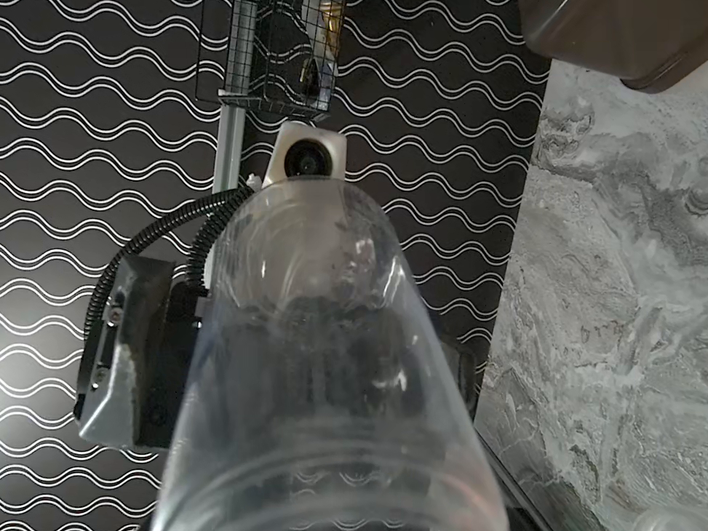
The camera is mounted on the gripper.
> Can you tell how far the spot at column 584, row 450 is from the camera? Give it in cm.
~49.4 centimeters
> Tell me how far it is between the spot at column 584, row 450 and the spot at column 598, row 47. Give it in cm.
~37.8 centimeters
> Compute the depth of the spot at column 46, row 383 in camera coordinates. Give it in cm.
~62.2 centimeters
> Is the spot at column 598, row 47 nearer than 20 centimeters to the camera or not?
Nope
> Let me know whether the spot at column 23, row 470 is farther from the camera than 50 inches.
Nope
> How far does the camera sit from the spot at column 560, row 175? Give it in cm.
~58.0 centimeters
